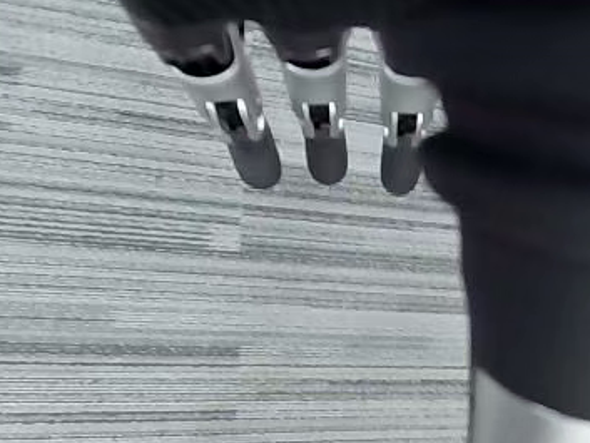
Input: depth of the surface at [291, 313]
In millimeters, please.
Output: 610mm
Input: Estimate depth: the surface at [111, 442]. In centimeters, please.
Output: 55.1cm
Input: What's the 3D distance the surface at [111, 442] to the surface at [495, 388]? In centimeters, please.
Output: 57.4cm
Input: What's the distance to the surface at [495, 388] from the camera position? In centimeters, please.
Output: 6.1cm
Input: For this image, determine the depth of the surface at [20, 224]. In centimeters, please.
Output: 61.9cm
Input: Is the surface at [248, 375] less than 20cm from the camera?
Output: no
